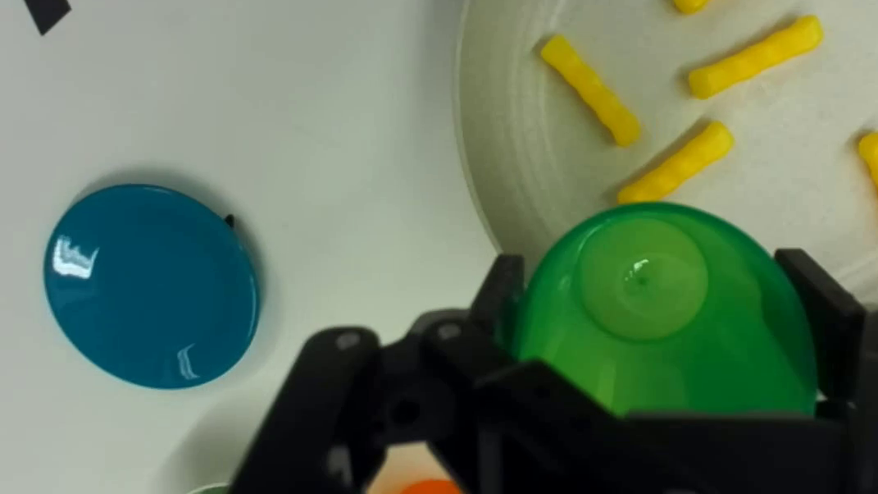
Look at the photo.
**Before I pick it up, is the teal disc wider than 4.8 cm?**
Yep

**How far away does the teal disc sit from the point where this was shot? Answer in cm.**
Approximately 27.6 cm

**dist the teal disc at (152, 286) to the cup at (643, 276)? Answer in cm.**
Approximately 24.0 cm

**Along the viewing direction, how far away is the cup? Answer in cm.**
Approximately 14.6 cm

